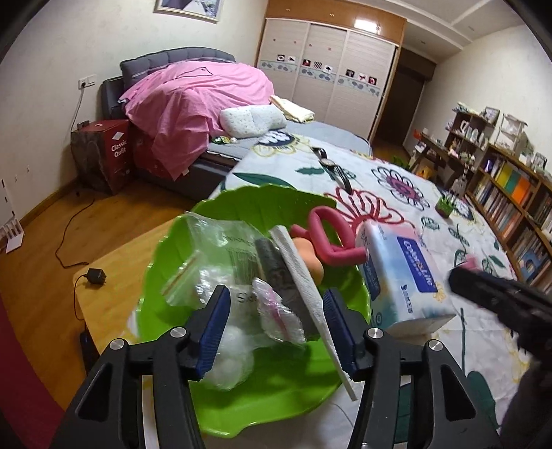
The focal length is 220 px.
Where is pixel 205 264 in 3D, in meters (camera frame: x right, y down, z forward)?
(-0.047, 0.026, 0.138)

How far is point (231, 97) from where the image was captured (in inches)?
55.52

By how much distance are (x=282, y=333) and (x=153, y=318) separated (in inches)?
3.44

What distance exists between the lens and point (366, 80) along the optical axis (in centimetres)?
274.6

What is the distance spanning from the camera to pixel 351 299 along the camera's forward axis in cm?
17.3

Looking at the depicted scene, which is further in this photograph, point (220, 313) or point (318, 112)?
point (318, 112)

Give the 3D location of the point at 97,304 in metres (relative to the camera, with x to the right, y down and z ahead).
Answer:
(-0.571, 0.245, 0.479)

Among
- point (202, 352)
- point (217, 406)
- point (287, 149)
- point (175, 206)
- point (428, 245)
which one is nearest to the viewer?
point (202, 352)

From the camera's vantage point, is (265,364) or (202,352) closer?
(202,352)

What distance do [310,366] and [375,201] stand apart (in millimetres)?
307

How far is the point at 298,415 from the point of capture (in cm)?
8.6

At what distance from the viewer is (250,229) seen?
170 millimetres

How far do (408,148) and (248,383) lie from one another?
17.273ft

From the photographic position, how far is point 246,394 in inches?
4.30

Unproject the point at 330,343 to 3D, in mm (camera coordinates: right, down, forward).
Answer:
(34, 73, 118)

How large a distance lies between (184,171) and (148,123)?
18.39 inches

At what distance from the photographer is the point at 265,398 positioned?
10.8 centimetres

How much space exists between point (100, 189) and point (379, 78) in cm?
394.0

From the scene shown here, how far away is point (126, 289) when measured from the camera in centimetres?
55.9

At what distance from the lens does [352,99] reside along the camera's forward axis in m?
3.022

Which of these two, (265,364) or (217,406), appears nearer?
(217,406)

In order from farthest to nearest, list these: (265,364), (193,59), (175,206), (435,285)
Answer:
(193,59) > (175,206) > (435,285) > (265,364)

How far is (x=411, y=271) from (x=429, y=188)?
458mm
